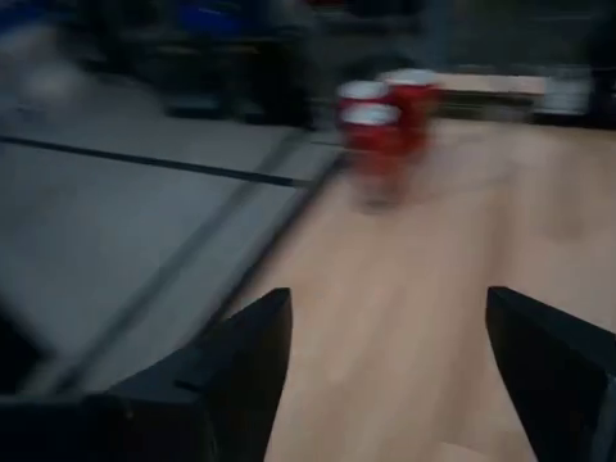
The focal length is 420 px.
Measured in 3D, the distance from the point at (202, 45) to the point at (45, 71) is 2.49 metres.
From the point at (322, 136) to the point at (63, 234) it is 1.53 metres.
As the crow flies, the point at (87, 179) to the point at (315, 109) is 1.51 metres.
In the comparison between the point at (63, 234) and the point at (315, 109), the closer to the camera is the point at (63, 234).
Of the point at (322, 136) and the point at (139, 248), the more distant from the viewpoint is the point at (322, 136).
The camera sees the point at (202, 45) at a depth of 2.78 metres.
From the lens, the point at (87, 179) is about 2.73 metres away.
The point at (45, 71) has a depth from the camera of 4.35 metres.
